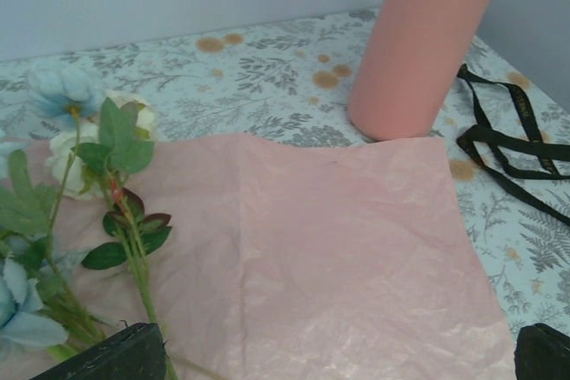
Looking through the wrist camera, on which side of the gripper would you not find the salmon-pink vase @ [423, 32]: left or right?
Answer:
Left.
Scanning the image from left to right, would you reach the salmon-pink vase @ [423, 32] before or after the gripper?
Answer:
After.
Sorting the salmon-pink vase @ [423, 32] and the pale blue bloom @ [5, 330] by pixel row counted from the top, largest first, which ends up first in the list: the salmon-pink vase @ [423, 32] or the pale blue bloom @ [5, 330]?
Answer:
The pale blue bloom.
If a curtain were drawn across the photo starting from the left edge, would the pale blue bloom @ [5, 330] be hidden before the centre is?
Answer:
Yes.
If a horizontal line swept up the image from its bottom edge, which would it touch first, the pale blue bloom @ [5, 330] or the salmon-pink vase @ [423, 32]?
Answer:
The pale blue bloom.
